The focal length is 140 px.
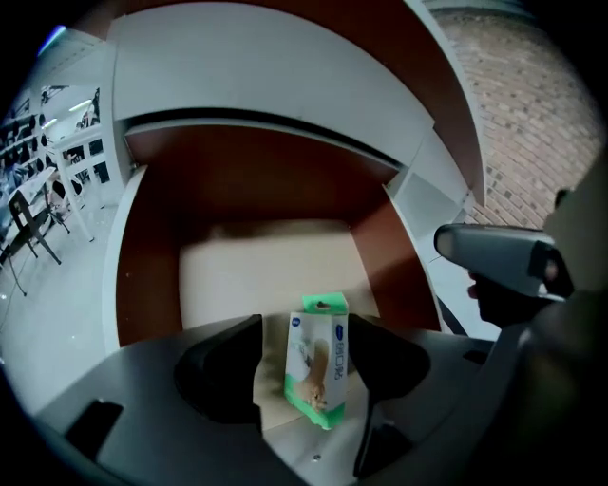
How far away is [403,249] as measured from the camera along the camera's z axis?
178 mm

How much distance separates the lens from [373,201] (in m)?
0.214

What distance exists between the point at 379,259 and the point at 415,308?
9.0 centimetres

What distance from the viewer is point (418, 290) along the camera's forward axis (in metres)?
0.158

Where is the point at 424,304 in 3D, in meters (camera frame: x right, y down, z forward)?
(0.155, 0.080, 0.149)

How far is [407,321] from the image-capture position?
17.1 centimetres

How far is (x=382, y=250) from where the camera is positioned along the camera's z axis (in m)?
0.209

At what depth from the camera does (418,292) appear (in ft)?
0.516

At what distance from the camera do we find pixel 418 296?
15.7 cm

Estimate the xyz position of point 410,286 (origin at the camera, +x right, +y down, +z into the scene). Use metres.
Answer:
(0.145, 0.059, 0.168)

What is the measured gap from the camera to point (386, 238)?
0.660ft

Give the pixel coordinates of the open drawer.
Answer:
(256, 271)
